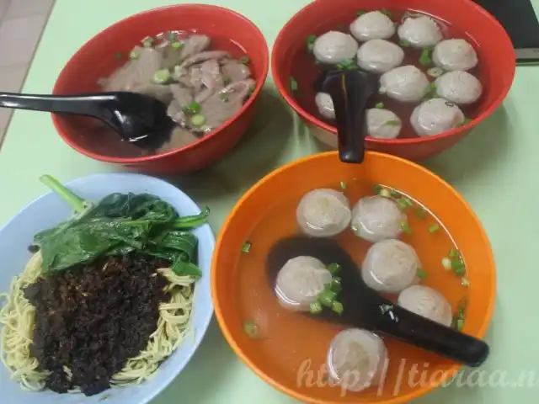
Q1. Before I do anything, I need to know how wide the meatball in broth seen at column 356, row 359 is. Answer in cm. Round it.
A1. Approximately 3 cm.

Q2. Does the red bowl of sliced beef soup seen at column 173, row 75 measure less than 39 cm from side to side? True or false?
A2. True.

Q3. Before I do anything, I need to know how wide the red plastic bowl seen at column 123, row 43 is. Answer in cm. Round it.
A3. Approximately 16 cm.

Q4. Which sits in front relative to the camera, the red plastic bowl seen at column 123, row 43 or the cooked greens seen at column 119, row 231?
A4. The cooked greens.

